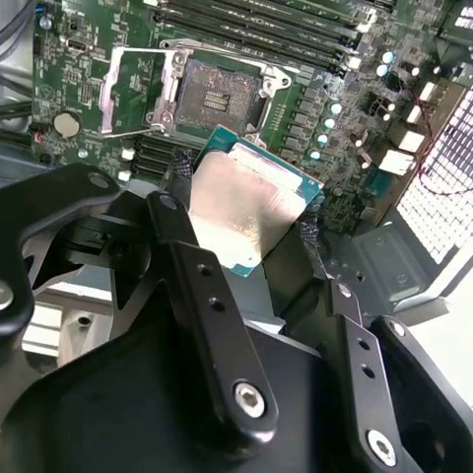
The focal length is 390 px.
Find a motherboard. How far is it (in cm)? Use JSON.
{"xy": [310, 79], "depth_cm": 29.9}
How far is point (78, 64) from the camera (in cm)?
29.7
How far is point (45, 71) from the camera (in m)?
0.300
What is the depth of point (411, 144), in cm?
29.9
